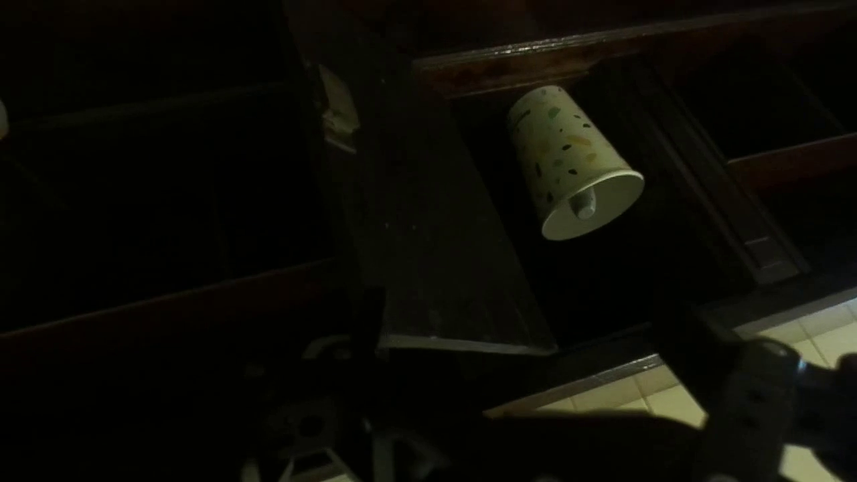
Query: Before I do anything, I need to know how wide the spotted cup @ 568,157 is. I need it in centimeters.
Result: Approximately 7.2cm
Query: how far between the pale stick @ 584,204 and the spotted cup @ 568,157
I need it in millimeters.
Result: Approximately 41mm
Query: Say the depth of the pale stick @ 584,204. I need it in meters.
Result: Approximately 0.359m
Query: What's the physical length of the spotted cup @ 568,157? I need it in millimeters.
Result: Approximately 129mm
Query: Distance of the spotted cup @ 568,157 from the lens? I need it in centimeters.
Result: Approximately 37.5cm
